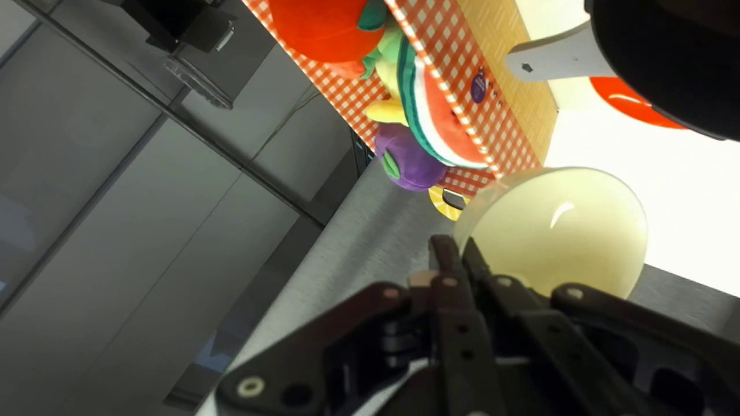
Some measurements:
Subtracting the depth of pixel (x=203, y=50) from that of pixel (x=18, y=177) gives one foot.
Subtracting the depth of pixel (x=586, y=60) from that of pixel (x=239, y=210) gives eight feet.
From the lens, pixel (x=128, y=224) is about seven feet away.
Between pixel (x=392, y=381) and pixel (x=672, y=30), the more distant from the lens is pixel (x=672, y=30).
